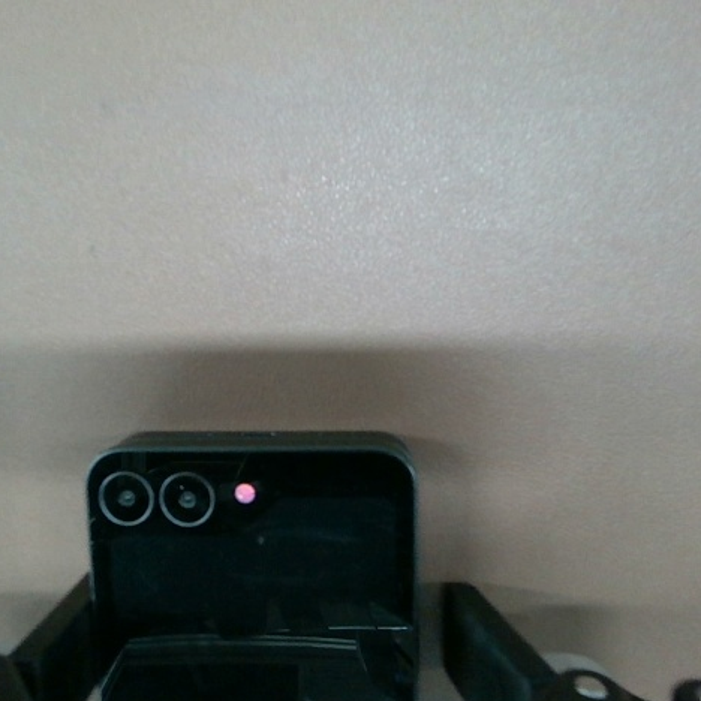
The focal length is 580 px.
tool-frame move to the small squarish black phone @ <255, 538> (centimetres; positive means right and up and forward) = [-0.4, 3.0, -4.0]
